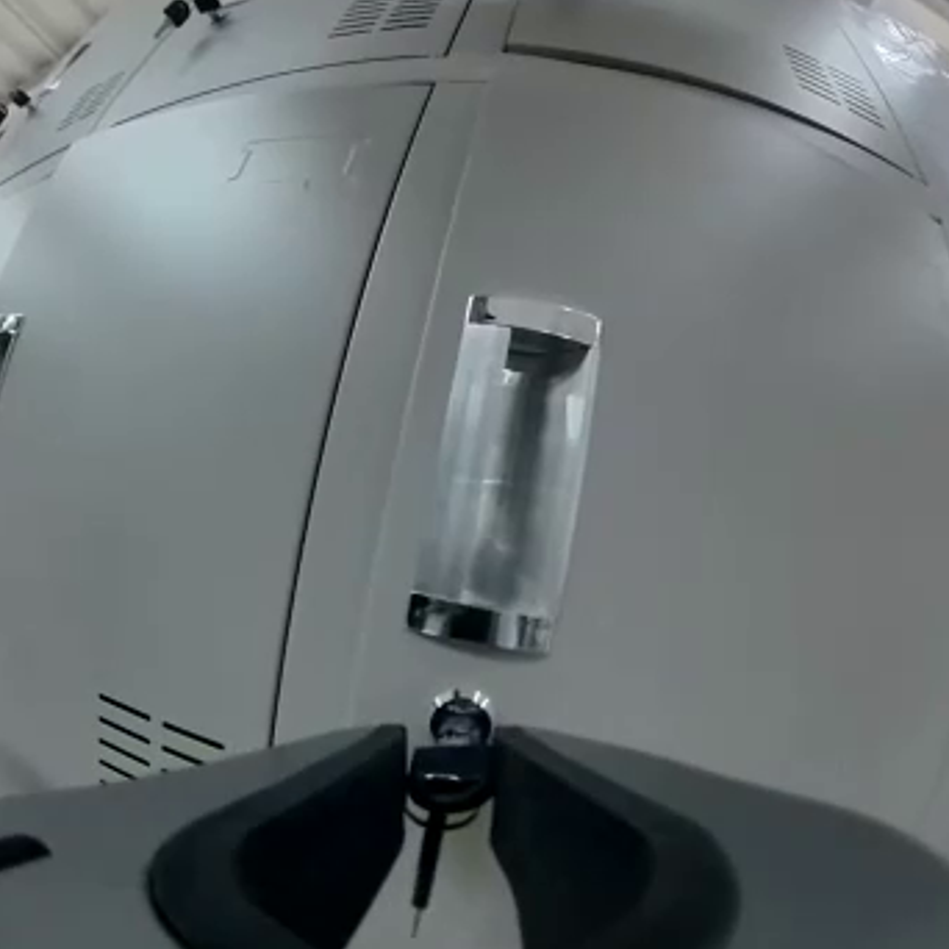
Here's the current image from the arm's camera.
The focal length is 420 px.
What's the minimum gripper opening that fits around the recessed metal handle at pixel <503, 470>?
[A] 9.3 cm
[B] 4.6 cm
[B] 4.6 cm
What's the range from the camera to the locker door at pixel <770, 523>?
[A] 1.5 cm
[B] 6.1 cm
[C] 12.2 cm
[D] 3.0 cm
[C] 12.2 cm
